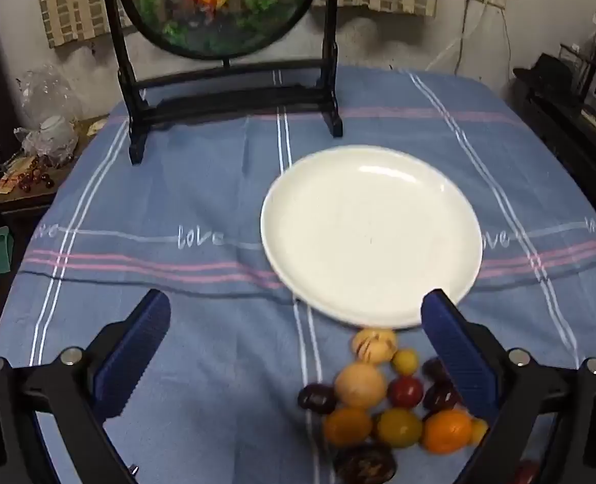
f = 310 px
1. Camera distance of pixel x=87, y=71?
About 36.7 in
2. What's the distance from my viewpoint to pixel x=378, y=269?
About 13.1 in
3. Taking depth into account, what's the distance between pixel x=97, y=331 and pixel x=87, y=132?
About 43.3 in
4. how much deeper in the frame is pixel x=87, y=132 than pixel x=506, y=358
About 36.9 in
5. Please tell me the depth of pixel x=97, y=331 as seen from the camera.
About 10.9 in
